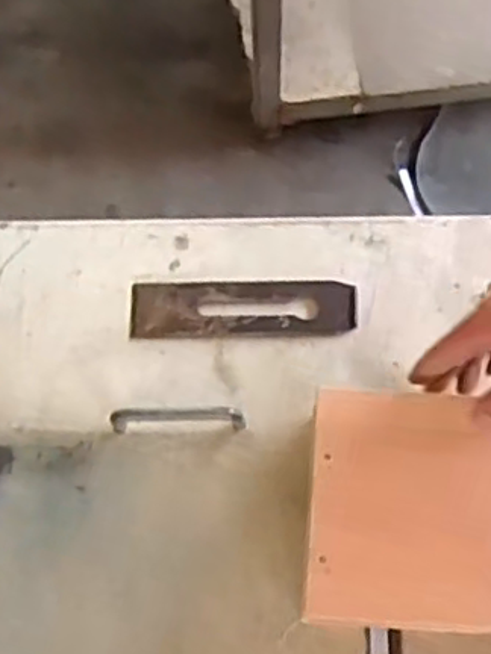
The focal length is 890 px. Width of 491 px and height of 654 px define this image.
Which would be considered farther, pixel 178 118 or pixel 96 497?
pixel 178 118

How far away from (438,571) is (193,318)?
0.257 m

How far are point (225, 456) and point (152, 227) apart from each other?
18.6 centimetres

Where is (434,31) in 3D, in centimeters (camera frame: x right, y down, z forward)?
(27.6, -42.9, 130.2)

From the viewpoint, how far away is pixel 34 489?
0.625 meters

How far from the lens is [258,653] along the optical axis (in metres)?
0.582

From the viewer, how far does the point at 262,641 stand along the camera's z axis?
58.5 cm

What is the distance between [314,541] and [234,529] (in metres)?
0.088

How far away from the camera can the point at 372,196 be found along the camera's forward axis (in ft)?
4.797

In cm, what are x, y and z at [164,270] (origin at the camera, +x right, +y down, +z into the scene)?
(-6.0, -4.2, 67.8)

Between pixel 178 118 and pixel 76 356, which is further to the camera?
pixel 178 118

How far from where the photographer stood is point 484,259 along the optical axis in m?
0.676

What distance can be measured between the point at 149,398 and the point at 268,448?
9.4 centimetres

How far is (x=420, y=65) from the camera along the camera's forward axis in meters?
1.292

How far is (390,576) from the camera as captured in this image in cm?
52.7

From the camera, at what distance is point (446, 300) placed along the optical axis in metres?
0.666

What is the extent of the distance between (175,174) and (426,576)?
1.041m

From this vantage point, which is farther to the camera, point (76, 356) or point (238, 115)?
point (238, 115)

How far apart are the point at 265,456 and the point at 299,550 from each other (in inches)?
2.74

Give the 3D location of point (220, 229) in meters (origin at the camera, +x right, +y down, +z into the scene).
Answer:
(-0.018, -0.074, 0.688)

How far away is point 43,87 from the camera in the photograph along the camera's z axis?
1500mm
